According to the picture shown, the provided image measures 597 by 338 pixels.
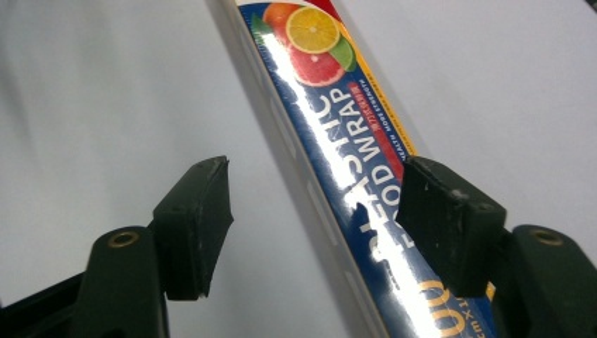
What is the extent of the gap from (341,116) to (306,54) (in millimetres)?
40

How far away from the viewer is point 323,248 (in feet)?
0.61

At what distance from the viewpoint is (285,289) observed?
0.18 m

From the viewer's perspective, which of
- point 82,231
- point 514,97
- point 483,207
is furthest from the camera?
point 514,97

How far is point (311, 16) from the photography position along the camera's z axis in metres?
0.17

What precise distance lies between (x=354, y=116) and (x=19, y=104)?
233 millimetres

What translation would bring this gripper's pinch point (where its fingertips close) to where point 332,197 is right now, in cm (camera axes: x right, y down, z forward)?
(0.7, 0.7, 3.0)

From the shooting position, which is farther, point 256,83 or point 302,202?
point 256,83

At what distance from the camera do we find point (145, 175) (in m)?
0.20

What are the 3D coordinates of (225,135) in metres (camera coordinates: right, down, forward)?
(-0.049, -0.022, 0.208)

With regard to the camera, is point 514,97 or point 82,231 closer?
point 82,231

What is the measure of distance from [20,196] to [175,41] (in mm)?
147

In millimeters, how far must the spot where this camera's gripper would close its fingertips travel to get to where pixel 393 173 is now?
49

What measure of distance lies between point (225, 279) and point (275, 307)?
33 mm

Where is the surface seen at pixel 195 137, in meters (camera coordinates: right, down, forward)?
(-0.070, -0.021, 0.207)

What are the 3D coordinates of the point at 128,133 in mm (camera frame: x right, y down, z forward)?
(-116, -24, 208)

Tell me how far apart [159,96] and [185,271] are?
0.586 feet

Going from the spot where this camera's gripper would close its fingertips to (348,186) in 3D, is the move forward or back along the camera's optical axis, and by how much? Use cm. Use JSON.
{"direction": "forward", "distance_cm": 3.1}

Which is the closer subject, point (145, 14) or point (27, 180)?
point (27, 180)

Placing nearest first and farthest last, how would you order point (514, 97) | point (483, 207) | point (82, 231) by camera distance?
1. point (483, 207)
2. point (82, 231)
3. point (514, 97)

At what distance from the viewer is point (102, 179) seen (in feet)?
0.65

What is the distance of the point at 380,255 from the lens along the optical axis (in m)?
0.14

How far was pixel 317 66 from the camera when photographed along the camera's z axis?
0.528 feet

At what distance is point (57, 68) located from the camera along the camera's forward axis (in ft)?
0.73

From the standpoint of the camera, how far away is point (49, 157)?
8.00 inches

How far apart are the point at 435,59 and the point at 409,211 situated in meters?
0.17

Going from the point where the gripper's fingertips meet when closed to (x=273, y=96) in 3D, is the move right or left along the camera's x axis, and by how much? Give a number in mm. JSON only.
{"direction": "left", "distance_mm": 22}
